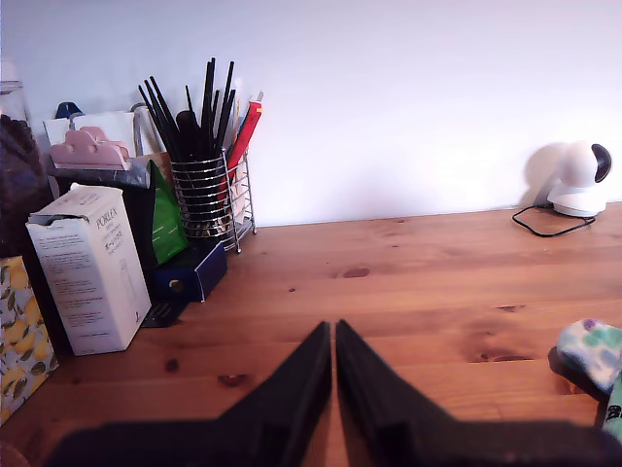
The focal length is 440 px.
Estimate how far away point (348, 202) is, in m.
0.807
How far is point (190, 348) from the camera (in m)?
0.477
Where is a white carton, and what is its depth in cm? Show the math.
Pixel: (93, 269)
Edge pixels: (69, 191), (111, 352)
Apparent size = sqrt((111 - 69)**2 + (352 - 191)**2) = 166 px
Actual size ~ 17.8 cm
Distance = focal length * actual size / apparent size = 440 * 17.8 / 166 = 47.2 cm
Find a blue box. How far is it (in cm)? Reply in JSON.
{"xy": [190, 272], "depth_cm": 56.0}
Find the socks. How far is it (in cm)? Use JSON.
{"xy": [591, 353], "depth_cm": 36.3}
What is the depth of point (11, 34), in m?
0.707
